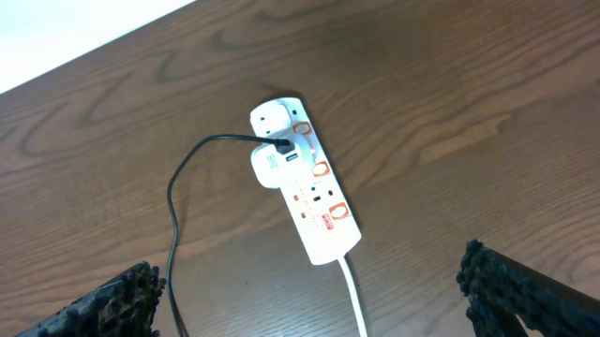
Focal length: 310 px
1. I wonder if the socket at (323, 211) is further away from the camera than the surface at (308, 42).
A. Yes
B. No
B. No
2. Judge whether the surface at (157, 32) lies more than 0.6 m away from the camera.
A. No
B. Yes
A. No
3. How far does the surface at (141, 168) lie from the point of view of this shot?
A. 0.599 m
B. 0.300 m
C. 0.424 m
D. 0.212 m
C. 0.424 m
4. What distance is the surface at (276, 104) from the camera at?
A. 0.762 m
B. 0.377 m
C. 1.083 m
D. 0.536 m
B. 0.377 m
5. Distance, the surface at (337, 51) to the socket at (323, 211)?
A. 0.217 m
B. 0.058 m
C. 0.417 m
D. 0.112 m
A. 0.217 m
